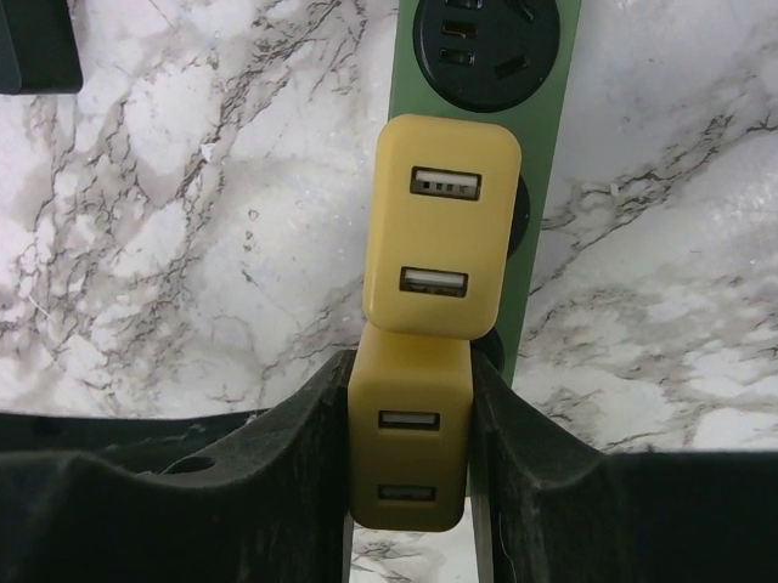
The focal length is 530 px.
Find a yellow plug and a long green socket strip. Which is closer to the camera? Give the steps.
Yellow plug: pixel (449, 160), depth ≈ 11.1 cm
Long green socket strip: pixel (530, 120), depth ≈ 13.2 cm
Comparison: 11.1 < 13.2
Closer: yellow plug
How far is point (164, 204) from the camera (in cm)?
27.8
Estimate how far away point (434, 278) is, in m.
0.118
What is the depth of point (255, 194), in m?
0.257
